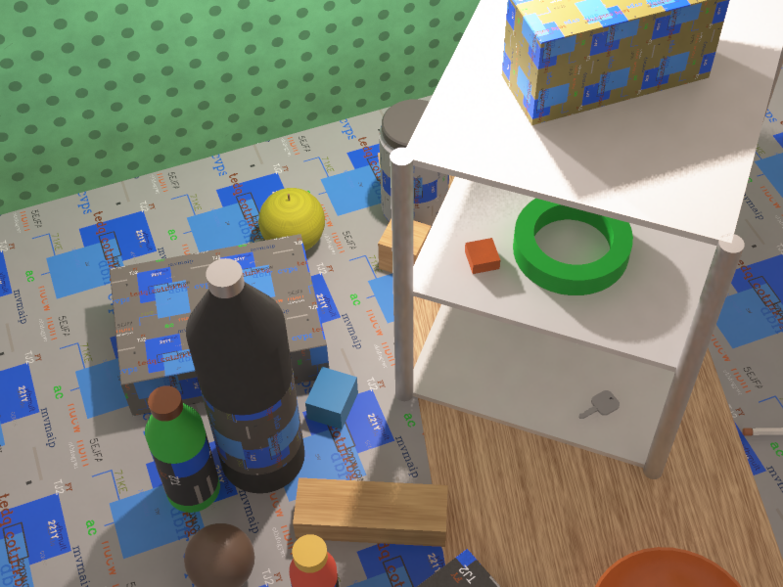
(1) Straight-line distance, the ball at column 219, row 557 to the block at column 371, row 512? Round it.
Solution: 15 cm
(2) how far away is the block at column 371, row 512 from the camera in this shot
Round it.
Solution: 113 cm
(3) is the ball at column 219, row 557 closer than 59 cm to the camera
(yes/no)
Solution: no
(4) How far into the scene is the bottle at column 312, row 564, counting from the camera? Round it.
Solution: 99 cm
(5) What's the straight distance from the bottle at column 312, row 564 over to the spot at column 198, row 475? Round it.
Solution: 18 cm
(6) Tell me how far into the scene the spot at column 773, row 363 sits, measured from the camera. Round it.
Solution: 127 cm
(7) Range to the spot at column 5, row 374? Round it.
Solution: 128 cm
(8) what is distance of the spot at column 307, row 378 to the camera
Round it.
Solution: 126 cm
